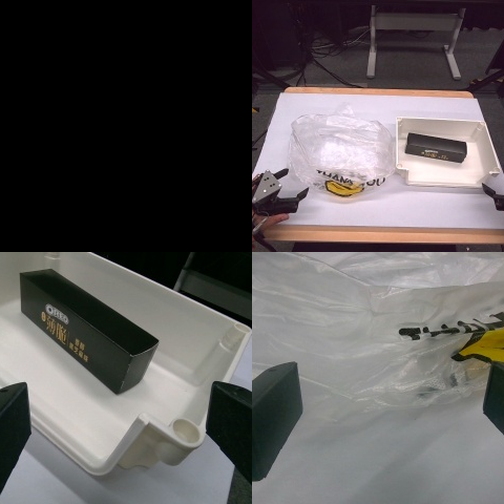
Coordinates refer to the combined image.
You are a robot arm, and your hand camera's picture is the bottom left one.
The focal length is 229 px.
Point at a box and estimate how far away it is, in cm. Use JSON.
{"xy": [86, 331], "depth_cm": 23.5}
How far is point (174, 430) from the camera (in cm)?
13.0
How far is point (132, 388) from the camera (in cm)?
25.9
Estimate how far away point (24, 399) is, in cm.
9.0
